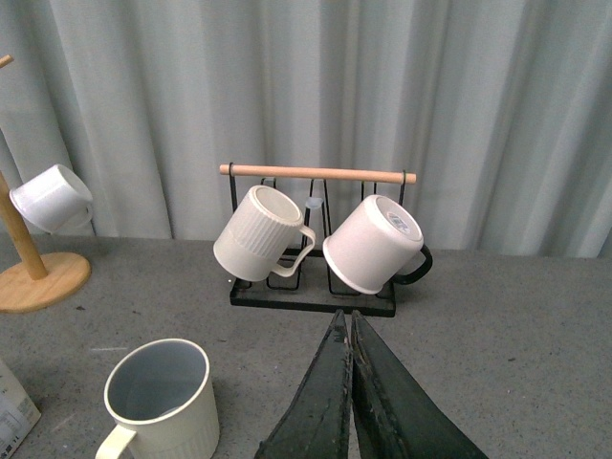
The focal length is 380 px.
is the small white cup at pixel (55,196) thinner than 10 cm across
yes
Estimate the distance between the camera and the small white cup at pixel (55,196).
roughly 49 cm
